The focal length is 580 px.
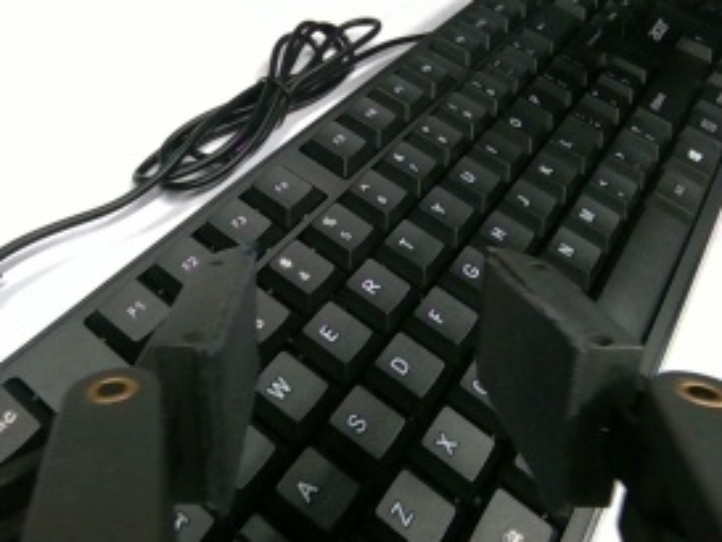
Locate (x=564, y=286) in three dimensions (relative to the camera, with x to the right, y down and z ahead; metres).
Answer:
(0.030, 0.002, 0.087)

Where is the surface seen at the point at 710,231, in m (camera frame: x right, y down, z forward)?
(0.119, -0.014, 0.204)

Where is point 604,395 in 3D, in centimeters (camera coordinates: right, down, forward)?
(3.0, 1.5, 7.3)

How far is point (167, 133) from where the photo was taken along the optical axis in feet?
0.68

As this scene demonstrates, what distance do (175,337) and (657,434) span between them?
0.06 metres

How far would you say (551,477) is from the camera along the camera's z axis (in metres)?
0.08

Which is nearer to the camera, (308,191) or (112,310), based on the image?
(112,310)

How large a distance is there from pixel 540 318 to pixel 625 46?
8.98 inches

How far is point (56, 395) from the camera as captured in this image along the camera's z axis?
0.12 metres

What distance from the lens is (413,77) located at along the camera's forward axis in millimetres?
216

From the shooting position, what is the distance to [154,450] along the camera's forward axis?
0.192 ft

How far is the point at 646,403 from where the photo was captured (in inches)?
2.73

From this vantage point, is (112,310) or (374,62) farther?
(374,62)

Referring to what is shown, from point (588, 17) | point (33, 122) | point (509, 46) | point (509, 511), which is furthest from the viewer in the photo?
point (588, 17)

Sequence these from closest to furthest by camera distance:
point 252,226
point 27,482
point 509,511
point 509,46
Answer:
point 27,482 < point 509,511 < point 252,226 < point 509,46

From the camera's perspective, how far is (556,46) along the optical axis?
0.25m

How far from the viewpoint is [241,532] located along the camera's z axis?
0.12m

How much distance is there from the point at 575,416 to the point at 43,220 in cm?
16.4

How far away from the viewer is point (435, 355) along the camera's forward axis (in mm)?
150

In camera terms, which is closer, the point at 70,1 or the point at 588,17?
the point at 70,1

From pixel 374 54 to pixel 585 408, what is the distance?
0.21 meters

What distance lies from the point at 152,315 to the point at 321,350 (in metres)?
0.04

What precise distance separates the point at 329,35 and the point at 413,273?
0.446 feet
